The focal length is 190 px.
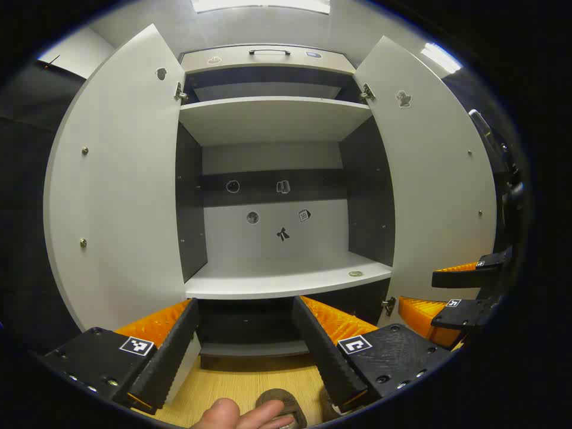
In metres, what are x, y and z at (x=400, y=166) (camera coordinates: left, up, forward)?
(-0.256, 0.116, 0.350)

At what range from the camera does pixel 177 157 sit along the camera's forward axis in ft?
1.171

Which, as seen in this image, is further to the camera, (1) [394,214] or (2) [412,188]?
(1) [394,214]

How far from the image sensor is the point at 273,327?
17.32 inches

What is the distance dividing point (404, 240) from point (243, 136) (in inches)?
21.25

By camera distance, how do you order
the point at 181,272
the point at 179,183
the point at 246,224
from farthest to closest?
the point at 246,224
the point at 179,183
the point at 181,272

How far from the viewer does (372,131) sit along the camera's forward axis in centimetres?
43.6

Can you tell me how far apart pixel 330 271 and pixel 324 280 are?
0.182 ft

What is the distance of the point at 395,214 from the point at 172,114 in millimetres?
541

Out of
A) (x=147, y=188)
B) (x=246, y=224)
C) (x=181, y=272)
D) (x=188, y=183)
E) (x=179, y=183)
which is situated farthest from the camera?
(x=246, y=224)

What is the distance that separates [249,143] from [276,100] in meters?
0.255

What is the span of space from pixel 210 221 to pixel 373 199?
48.8cm

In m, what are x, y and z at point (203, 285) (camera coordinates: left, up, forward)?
(0.164, -0.168, 0.339)

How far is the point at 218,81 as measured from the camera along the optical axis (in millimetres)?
404

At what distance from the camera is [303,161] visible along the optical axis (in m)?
0.621

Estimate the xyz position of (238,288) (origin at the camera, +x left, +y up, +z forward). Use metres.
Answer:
(0.086, -0.163, 0.333)

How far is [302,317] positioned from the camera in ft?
0.397

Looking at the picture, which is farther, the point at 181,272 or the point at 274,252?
the point at 274,252

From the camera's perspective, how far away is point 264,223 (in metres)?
0.590

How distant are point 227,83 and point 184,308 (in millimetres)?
623

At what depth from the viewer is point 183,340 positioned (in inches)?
3.29

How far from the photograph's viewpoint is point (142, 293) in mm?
174

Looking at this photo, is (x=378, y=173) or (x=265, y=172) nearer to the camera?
(x=378, y=173)
